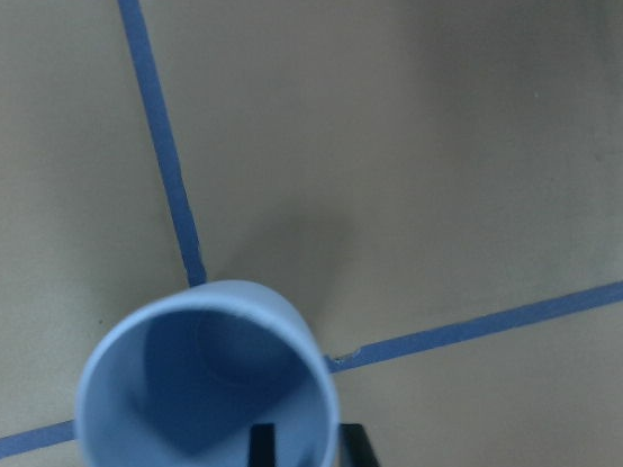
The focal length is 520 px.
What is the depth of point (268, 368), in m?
0.26
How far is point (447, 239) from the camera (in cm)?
25.9
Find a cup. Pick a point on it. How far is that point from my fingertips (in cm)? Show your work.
Where the fingertips would meet: at (306, 457), depth ≈ 16.0 cm
Cup: at (219, 358), depth ≈ 25.6 cm
Forward = object depth - fingertip depth = 25.6 - 16.0 = 9.6 cm
Right of the fingertips ≈ -3.5 cm
Down from the fingertips ≈ -1.4 cm
Total distance = √(forward² + right² + down²) = √(9.6² + (-3.5)² + (-1.4)²) = 10.3 cm
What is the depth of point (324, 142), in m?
0.25
